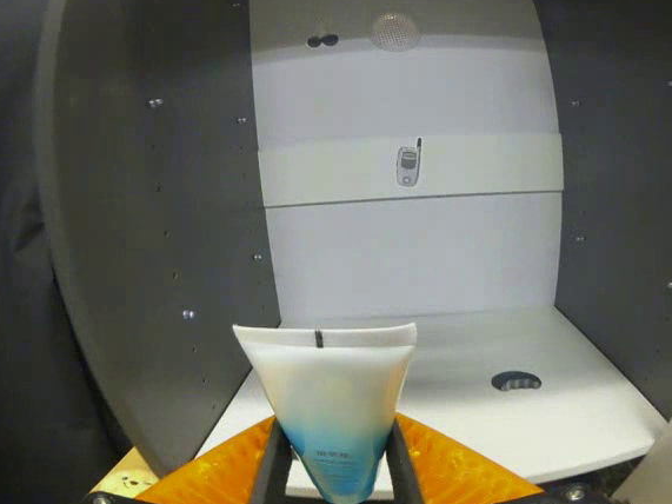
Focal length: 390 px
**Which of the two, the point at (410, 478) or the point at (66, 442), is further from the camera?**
the point at (66, 442)

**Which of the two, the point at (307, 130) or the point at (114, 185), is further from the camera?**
the point at (307, 130)

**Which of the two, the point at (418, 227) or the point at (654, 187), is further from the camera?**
the point at (418, 227)

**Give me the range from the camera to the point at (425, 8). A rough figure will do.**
about 361 mm

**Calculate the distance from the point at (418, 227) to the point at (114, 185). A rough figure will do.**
about 316 mm

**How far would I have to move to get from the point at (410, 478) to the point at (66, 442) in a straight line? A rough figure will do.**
about 993 mm

